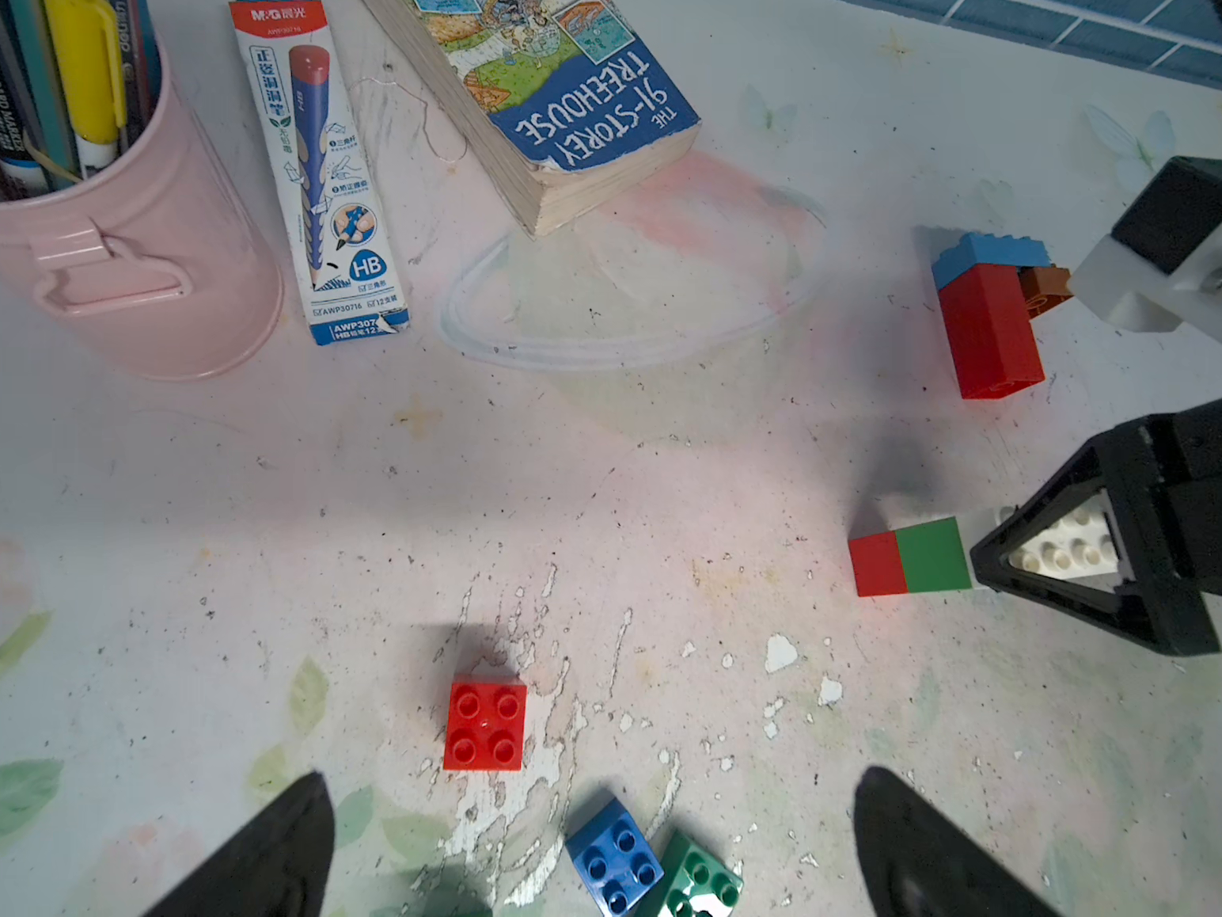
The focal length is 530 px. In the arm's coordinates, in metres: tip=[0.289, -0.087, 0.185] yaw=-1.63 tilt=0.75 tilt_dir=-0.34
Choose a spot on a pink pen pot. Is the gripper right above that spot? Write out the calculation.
Pink pen pot: at (98, 246)
Where the gripper would land: (512, 686)
Offset right in the image ≈ -0.141 m
Offset up in the image ≈ 0.135 m
Image right, in the arm's axes = (cos(yaw), sin(yaw)) = (cos(-1.63), sin(-1.63)) = (-0.059, -0.998)
Image up, in the arm's axes = (-sin(yaw), cos(yaw)) = (0.998, -0.059)
Move = offset right · image right + offset up · image up = -0.141 · (-0.059, -0.998) + 0.135 · (0.998, -0.059) = (0.143, 0.133) m
Target = tip + move = (0.289, -0.087) + (0.143, 0.133) = (0.432, 0.046) m
Distance to move = √(0.143² + 0.133²) = 0.195 m
Lined up (within 0.02 m)? 0.195 ≥ 0.02, so no
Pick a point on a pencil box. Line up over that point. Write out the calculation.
Pencil box: at (320, 173)
Where the gripper would land: (512, 686)
Offset right in the image ≈ -0.105 m
Offset up in the image ≈ 0.239 m
Image right, in the arm's axes = (cos(yaw), sin(yaw)) = (cos(-1.63), sin(-1.63)) = (-0.059, -0.998)
Image up, in the arm's axes = (-sin(yaw), cos(yaw)) = (0.998, -0.059)
Move = offset right · image right + offset up · image up = -0.105 · (-0.059, -0.998) + 0.239 · (0.998, -0.059) = (0.245, 0.091) m
Target = tip + move = (0.289, -0.087) + (0.245, 0.091) = (0.534, 0.004) m
Distance to move = √(0.245² + 0.091²) = 0.261 m
Lined up to begin with (within 0.02 m)? 0.261 ≥ 0.02, so no
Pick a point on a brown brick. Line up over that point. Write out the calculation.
Brown brick: at (1048, 285)
Where the gripper would land: (512, 686)
Offset right in the image ≈ 0.349 m
Offset up in the image ≈ 0.227 m
Image right, in the arm's axes = (cos(yaw), sin(yaw)) = (cos(-1.63), sin(-1.63)) = (-0.059, -0.998)
Image up, in the arm's axes = (-sin(yaw), cos(yaw)) = (0.998, -0.059)
Move = offset right · image right + offset up · image up = 0.349 · (-0.059, -0.998) + 0.227 · (0.998, -0.059) = (0.206, -0.362) m
Target = tip + move = (0.289, -0.087) + (0.206, -0.362) = (0.495, -0.449) m
Distance to move = √(0.206² + (-0.362)²) = 0.417 m
Lined up to begin with (within 0.02 m)? 0.417 ≥ 0.02, so no
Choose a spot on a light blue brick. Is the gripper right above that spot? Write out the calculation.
Light blue brick: at (988, 253)
Where the gripper would land: (512, 686)
Offset right in the image ≈ 0.304 m
Offset up in the image ≈ 0.243 m
Image right, in the arm's axes = (cos(yaw), sin(yaw)) = (cos(-1.63), sin(-1.63)) = (-0.059, -0.998)
Image up, in the arm's axes = (-sin(yaw), cos(yaw)) = (0.998, -0.059)
Move = offset right · image right + offset up · image up = 0.304 · (-0.059, -0.998) + 0.243 · (0.998, -0.059) = (0.225, -0.318) m
Target = tip + move = (0.289, -0.087) + (0.225, -0.318) = (0.514, -0.405) m
Distance to move = √(0.225² + (-0.318)²) = 0.390 m
Lined up (within 0.02 m)? 0.390 ≥ 0.02, so no
